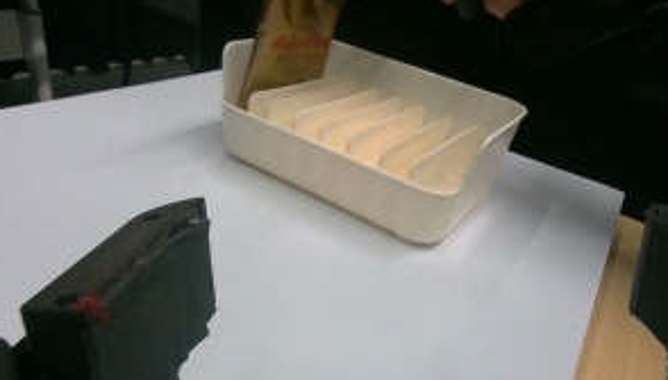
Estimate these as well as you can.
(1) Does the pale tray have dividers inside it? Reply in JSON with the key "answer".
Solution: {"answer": "yes"}
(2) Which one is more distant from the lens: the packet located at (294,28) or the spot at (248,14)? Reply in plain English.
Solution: The spot at (248,14) is the more distant one.
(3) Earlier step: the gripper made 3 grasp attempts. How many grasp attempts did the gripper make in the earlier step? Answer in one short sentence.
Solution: The gripper made 3 grasp attempts.
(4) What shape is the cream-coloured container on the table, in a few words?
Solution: Rectangular with rounded corners
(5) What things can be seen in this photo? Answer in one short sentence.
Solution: There is a cream tray with dividers, a brown-gold packet with red writing, a white tabletop and dark gripper fingers.
